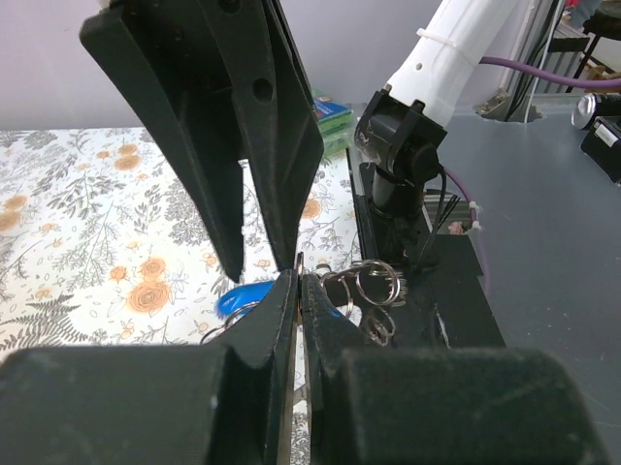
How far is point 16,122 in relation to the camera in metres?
0.696

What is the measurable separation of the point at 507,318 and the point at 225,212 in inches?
12.97

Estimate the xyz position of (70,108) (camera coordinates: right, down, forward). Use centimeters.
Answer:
(-42.1, -23.2, 68.1)

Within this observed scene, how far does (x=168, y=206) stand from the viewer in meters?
0.515

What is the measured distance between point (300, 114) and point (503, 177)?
46.2 centimetres

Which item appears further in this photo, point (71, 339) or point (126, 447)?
point (71, 339)

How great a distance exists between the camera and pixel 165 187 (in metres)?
0.546

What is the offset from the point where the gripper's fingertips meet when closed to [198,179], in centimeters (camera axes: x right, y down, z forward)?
(-4.5, -4.3, 1.9)

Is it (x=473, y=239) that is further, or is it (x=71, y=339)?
(x=473, y=239)

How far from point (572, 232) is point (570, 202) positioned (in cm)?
6.0

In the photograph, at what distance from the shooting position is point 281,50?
16.2 centimetres

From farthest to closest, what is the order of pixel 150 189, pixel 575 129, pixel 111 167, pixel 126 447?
pixel 575 129, pixel 111 167, pixel 150 189, pixel 126 447

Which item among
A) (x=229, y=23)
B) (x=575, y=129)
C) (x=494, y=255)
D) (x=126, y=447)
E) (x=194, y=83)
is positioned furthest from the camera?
(x=575, y=129)

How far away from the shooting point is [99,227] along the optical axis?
48.9 cm

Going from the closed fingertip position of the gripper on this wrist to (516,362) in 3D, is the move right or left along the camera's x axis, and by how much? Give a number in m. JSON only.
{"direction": "right", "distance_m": 0.020}

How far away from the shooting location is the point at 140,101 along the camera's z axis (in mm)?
159

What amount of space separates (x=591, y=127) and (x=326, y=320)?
0.660 meters

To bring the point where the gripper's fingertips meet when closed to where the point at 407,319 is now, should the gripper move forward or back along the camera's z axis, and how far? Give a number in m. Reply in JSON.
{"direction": "forward", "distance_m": 0.233}

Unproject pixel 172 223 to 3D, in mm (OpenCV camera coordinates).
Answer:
(-169, -16, 492)

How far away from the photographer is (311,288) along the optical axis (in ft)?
0.400

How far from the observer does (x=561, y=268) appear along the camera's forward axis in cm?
42.3

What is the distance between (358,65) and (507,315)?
46.9cm

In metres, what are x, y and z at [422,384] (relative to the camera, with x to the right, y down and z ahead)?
(0.010, 0.012, 0.032)

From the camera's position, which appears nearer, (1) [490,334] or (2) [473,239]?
(1) [490,334]

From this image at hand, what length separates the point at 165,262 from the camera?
17.49 inches

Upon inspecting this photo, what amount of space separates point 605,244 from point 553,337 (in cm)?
17.0

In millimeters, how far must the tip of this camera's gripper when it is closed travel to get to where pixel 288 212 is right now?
39
